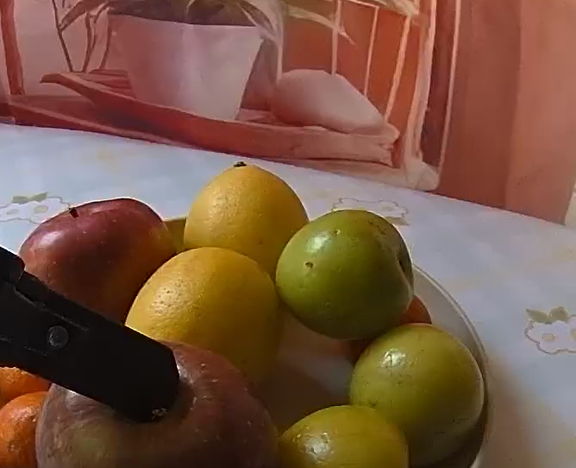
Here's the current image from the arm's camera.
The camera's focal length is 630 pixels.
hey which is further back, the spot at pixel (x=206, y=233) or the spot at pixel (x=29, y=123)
The spot at pixel (x=29, y=123) is deeper.
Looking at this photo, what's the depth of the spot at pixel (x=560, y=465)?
Approximately 8.8 inches.
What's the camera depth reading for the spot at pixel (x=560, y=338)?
It's 11.4 inches away.
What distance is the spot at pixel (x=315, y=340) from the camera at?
Looks like 10.6 inches.
